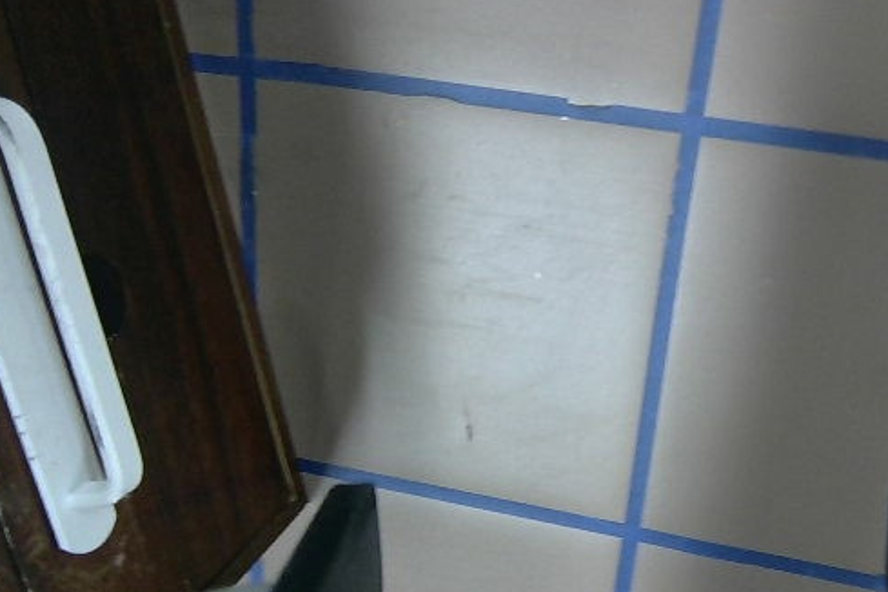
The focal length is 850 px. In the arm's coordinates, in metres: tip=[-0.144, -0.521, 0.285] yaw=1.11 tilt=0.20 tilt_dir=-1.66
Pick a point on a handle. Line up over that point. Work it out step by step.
Handle: at (73, 424)
Spot straight below the gripper: (712, 216)
Offset right in the image ≈ -0.247 m
Offset up in the image ≈ -0.061 m
Image right, in the arm's axes = (cos(yaw), sin(yaw)) = (cos(1.11), sin(1.11)) = (0.445, 0.896)
Image up, in the arm's axes = (-sin(yaw), cos(yaw)) = (-0.896, 0.445)
Move = offset right · image right + offset up · image up = -0.247 · (0.445, 0.896) + (-0.061) · (-0.896, 0.445) = (-0.055, -0.248) m
Target = tip + move = (-0.144, -0.521) + (-0.055, -0.248) = (-0.199, -0.769) m
Distance to move = √((-0.055)² + (-0.248)²) = 0.254 m
Lined up to begin with (within 0.02 m)? 0.254 ≥ 0.02, so no
